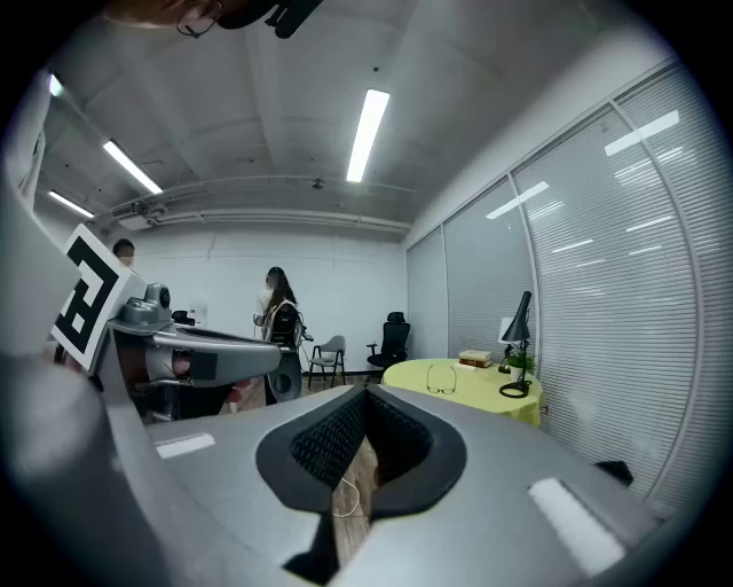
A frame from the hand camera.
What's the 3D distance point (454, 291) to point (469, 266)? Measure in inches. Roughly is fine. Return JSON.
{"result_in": 14}
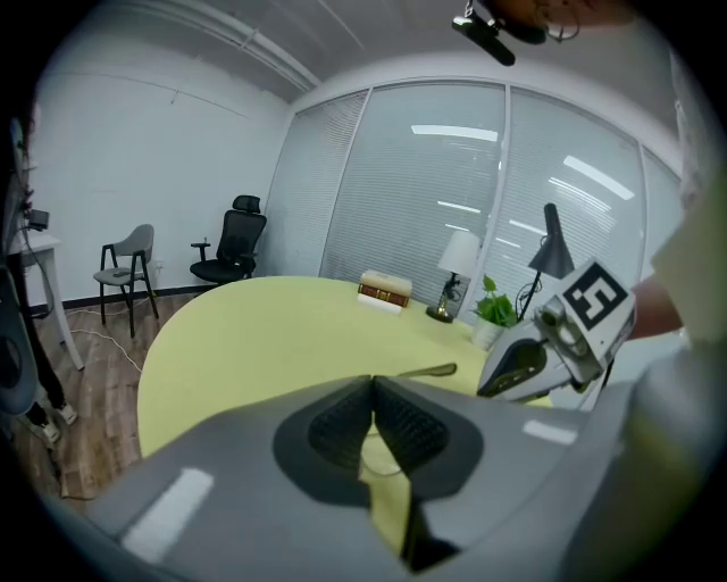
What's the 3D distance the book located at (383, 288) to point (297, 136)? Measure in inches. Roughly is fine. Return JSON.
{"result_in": 81}
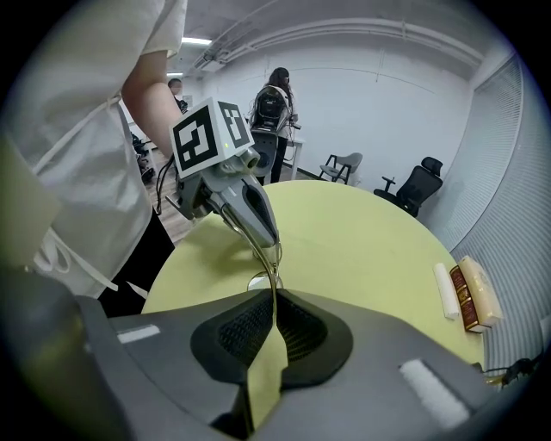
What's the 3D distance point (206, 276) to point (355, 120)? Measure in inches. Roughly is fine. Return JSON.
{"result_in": 103}
